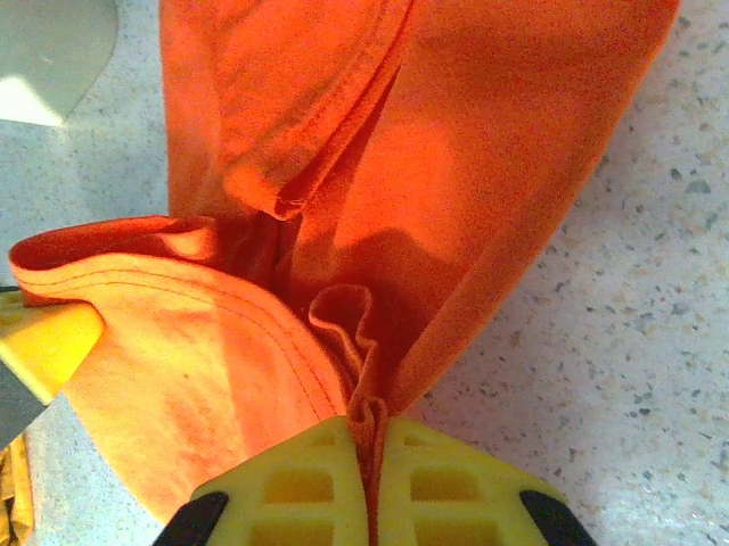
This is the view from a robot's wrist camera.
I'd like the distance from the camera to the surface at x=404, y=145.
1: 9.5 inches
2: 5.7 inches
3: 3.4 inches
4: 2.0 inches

2

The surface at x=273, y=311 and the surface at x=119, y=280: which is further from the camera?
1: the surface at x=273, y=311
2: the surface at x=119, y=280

2

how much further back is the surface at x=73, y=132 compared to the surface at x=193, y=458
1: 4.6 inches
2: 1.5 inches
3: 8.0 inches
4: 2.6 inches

1

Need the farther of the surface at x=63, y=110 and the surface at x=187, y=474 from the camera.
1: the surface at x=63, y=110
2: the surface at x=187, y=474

1

